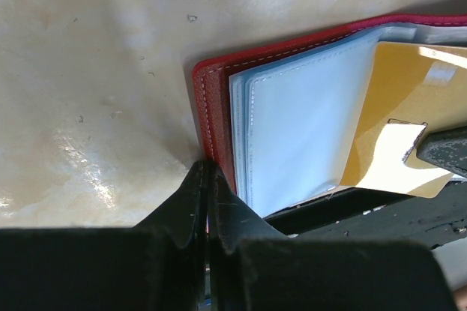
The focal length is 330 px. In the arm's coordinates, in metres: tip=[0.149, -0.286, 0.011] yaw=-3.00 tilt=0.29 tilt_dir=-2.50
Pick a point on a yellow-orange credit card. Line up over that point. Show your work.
Yellow-orange credit card: pixel (442, 88)
Spot straight below the gripper: (205, 170)
Error right in the image ≈ 0.088 m
Error up in the image ≈ 0.045 m
Image right, in the arm's axes = (cos(yaw), sin(yaw)) = (cos(-3.00), sin(-3.00)) = (-0.990, -0.141)
Image up, in the arm's axes = (-sin(yaw), cos(yaw)) = (0.141, -0.990)
Move = error right · image right + error up · image up = 0.088 · (-0.990, -0.141) + 0.045 · (0.141, -0.990) = (-0.081, -0.057) m
Goal = tip + move = (0.149, -0.286) + (-0.081, -0.057) = (0.068, -0.343) m
Distance to move = √((-0.081)² + (-0.057)²) = 0.099 m
Lined up before the move (within 0.02 m)? 0.099 ≥ 0.02, so no
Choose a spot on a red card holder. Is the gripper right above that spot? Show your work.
Red card holder: pixel (213, 71)
Spot straight below the gripper: (205, 170)
Error right in the image ≈ 0.002 m
Error up in the image ≈ 0.055 m
Image right, in the arm's axes = (cos(yaw), sin(yaw)) = (cos(-3.00), sin(-3.00)) = (-0.990, -0.141)
Image up, in the arm's axes = (-sin(yaw), cos(yaw)) = (0.141, -0.990)
Move = error right · image right + error up · image up = 0.002 · (-0.990, -0.141) + 0.055 · (0.141, -0.990) = (0.006, -0.055) m
Goal = tip + move = (0.149, -0.286) + (0.006, -0.055) = (0.155, -0.341) m
Distance to move = √(0.006² + (-0.055)²) = 0.055 m
Lined up (within 0.02 m)? 0.055 ≥ 0.02, so no
